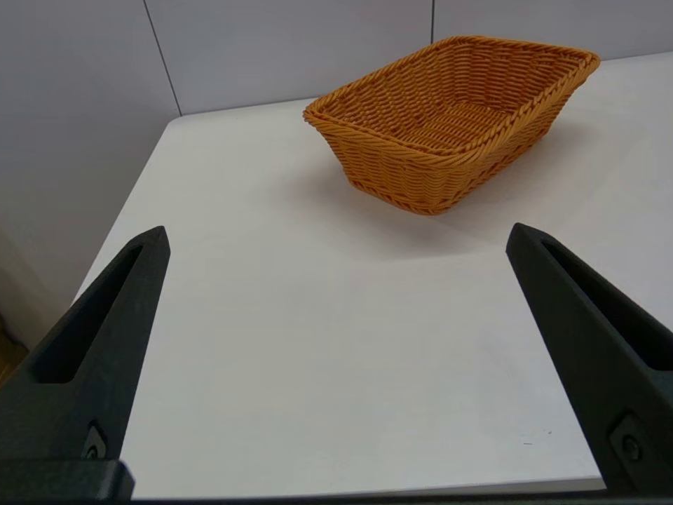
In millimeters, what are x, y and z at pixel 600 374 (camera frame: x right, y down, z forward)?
(50, 23, 88)

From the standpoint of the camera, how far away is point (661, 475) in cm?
7.3

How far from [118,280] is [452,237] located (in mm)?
369

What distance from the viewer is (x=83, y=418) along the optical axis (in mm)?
69

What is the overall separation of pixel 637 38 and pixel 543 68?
286 mm

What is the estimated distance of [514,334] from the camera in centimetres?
34.2

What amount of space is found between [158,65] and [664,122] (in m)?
0.662

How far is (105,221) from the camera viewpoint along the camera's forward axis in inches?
31.32

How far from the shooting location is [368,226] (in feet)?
1.478

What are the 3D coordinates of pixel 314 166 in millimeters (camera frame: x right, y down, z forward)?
(-27, -103, 545)

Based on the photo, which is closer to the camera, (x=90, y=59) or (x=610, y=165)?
(x=610, y=165)

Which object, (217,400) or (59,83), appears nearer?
(217,400)

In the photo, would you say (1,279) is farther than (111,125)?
Yes

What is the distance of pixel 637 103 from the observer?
1.974ft

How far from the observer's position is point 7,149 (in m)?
0.684

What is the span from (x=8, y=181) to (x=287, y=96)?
0.489 metres

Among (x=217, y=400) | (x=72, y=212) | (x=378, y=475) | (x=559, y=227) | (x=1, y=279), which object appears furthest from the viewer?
(x=1, y=279)

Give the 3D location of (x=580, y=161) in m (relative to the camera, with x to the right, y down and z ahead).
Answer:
(0.267, -0.099, 0.510)

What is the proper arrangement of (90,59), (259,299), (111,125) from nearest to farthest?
(259,299), (90,59), (111,125)

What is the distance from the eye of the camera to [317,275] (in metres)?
0.403

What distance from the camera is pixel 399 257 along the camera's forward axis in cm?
41.4

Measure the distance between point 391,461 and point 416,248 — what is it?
0.655 ft

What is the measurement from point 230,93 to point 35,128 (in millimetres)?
308
